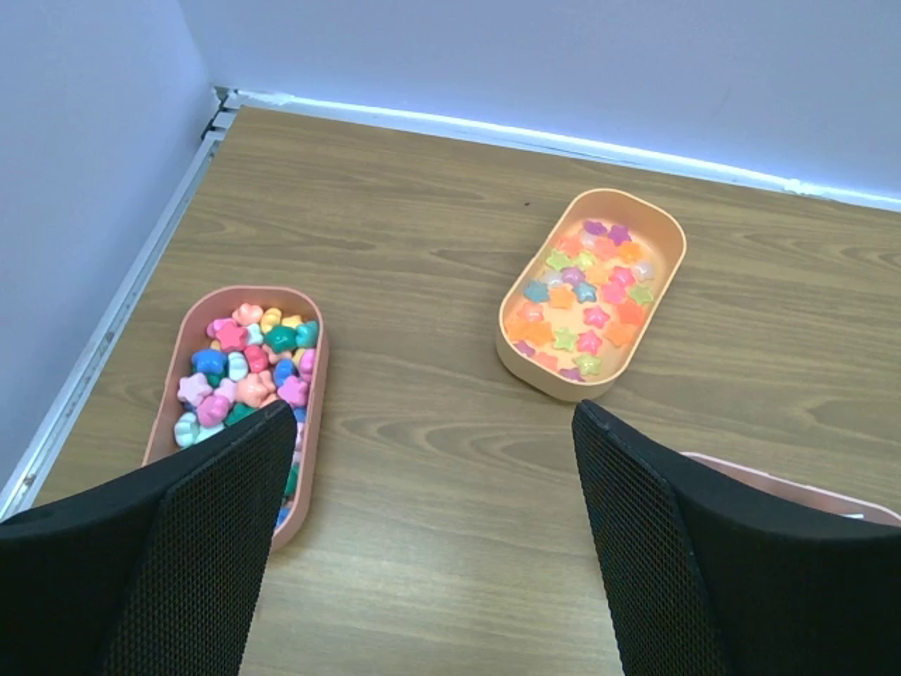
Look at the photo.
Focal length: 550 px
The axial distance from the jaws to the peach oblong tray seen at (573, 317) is 23 centimetres.
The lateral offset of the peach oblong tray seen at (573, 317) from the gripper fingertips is 11 centimetres to the right.
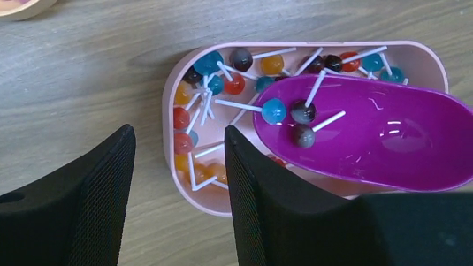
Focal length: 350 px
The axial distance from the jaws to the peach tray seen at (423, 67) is 8 centimetres.
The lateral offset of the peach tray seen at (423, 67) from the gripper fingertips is 17 centimetres to the right.
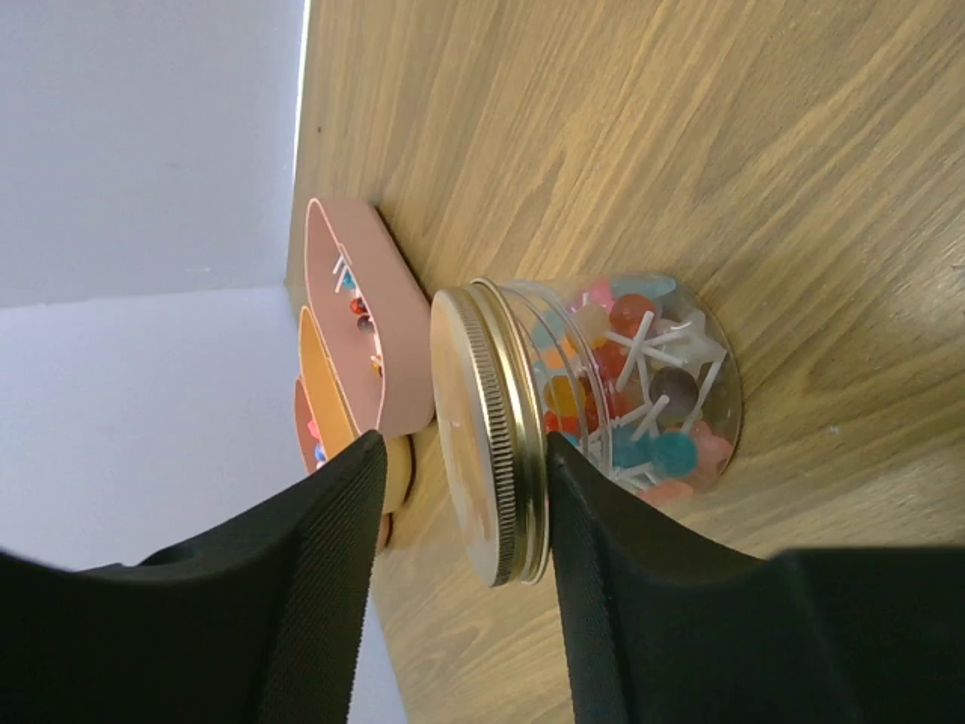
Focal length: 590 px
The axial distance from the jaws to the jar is 2 centimetres.
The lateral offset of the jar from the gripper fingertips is 4 centimetres to the right.
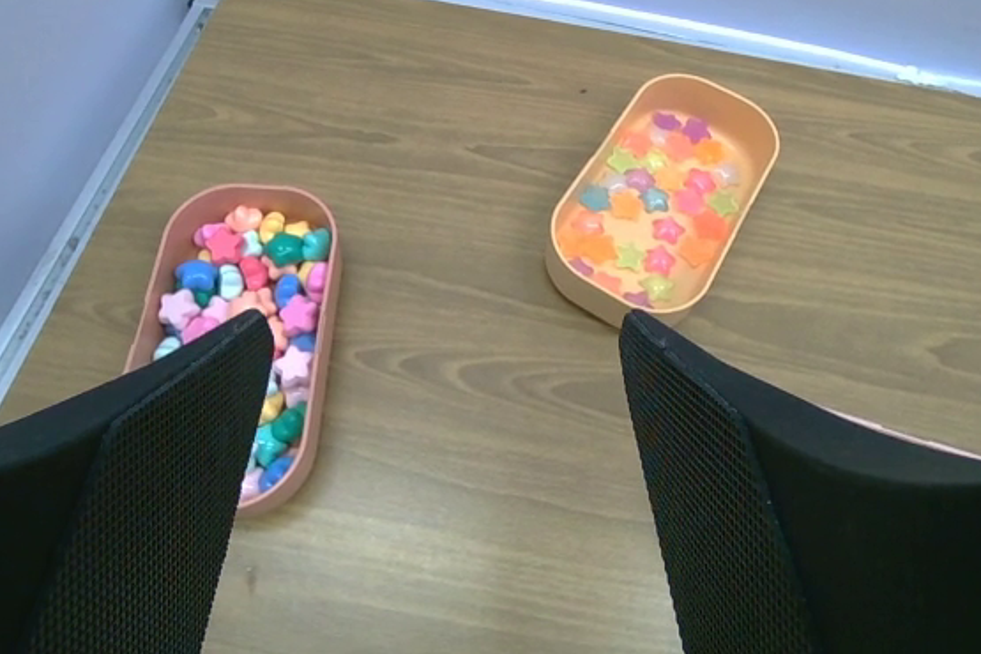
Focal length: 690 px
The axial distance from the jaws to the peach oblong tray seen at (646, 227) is 23 centimetres.
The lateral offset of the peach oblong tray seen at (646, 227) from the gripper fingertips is 12 centimetres to the right.
